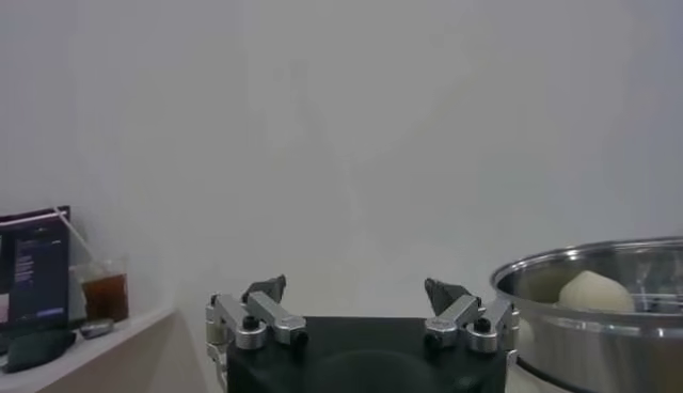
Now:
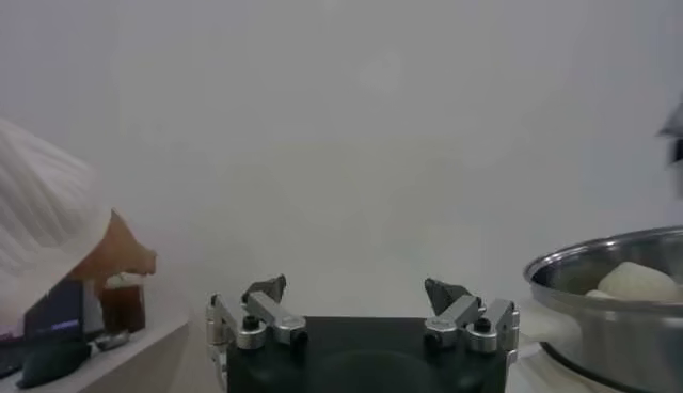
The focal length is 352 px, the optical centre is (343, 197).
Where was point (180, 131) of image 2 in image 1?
[171, 126]
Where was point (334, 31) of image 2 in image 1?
[325, 35]
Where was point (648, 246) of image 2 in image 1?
[606, 256]
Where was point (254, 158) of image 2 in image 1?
[243, 156]
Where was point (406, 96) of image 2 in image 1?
[392, 102]
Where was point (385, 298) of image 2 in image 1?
[365, 296]
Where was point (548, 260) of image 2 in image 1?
[514, 267]
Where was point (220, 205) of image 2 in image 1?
[207, 200]
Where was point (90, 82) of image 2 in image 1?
[81, 73]
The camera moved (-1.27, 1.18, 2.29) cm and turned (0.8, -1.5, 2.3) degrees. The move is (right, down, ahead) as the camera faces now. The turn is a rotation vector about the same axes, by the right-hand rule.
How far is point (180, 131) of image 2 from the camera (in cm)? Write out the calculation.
Same point in image 1: (171, 126)
Lens distortion: small
With the camera's turn undone = (171, 126) rotated by (-0.8, 1.5, -2.3) degrees = (180, 139)
Parallax in y = 139 − 131 = 8 px, too small to triangulate
Depth ≈ 74.2 cm
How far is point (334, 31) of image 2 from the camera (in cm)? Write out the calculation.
Same point in image 1: (325, 35)
Lens distortion: small
With the camera's turn undone = (325, 35) rotated by (-0.8, 1.5, -2.3) degrees = (328, 42)
Parallax in y = 42 − 31 = 11 px
Pixels from centre = 42 − 197 = -155 px
Depth = (focal length × move down − pixels from centre × move ahead) ÷ parallax = (352 × 1.18 − (-155) × 2.29) ÷ 11 = (415.36 − (-354.95)) ÷ 11 = 770.31 ÷ 11 = 70.0 cm
